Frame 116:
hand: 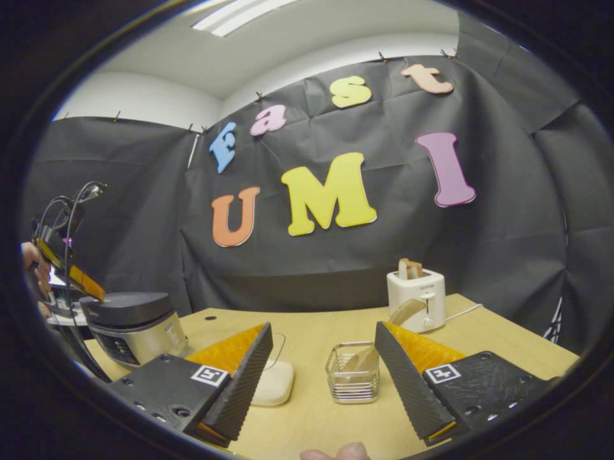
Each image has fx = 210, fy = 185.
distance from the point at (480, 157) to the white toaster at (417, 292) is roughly 59.4 cm
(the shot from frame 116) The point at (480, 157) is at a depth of 51.4 cm.
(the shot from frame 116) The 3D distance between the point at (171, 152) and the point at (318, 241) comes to 125.4 cm.
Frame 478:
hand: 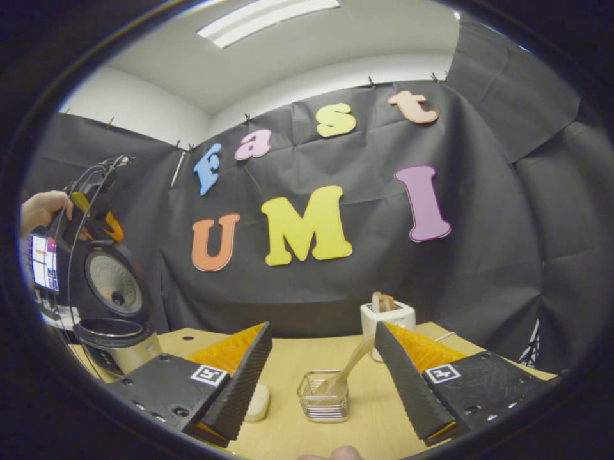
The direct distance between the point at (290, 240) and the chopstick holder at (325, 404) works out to 66.8 cm.
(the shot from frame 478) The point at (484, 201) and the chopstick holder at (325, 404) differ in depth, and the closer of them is the chopstick holder at (325, 404).
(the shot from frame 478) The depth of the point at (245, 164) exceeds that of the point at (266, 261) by 21.1 cm.
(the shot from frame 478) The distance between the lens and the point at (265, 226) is 90.0 cm.
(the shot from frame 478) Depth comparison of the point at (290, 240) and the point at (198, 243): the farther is the point at (198, 243).
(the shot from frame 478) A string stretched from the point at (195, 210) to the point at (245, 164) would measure 42.6 cm.
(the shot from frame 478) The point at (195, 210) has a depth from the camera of 112.1 cm.
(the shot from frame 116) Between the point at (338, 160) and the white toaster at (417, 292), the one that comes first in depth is the white toaster at (417, 292).
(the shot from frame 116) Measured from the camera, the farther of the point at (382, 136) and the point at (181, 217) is the point at (181, 217).
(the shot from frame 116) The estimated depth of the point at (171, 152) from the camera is 114.6 cm.
